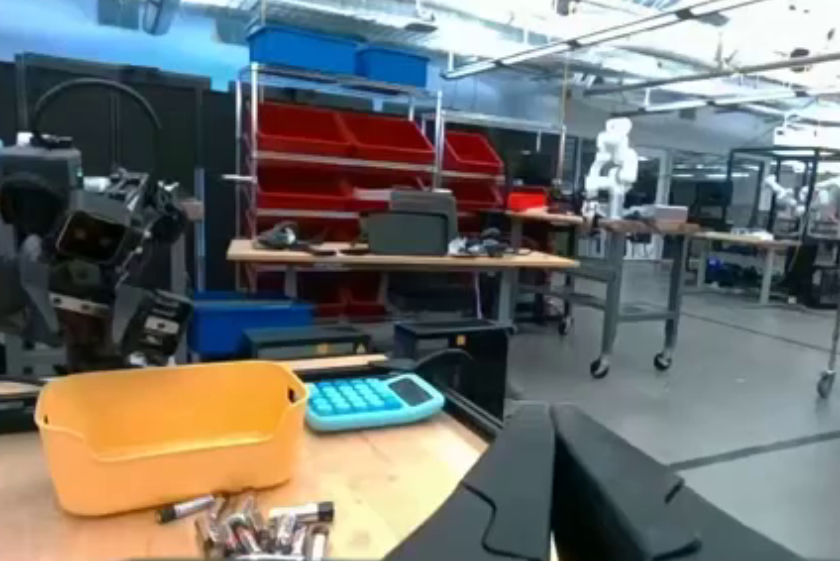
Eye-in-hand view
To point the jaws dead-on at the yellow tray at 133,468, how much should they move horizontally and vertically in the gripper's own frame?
left 26.2 cm and down 20.9 cm
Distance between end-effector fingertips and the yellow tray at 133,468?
approximately 44.7 cm
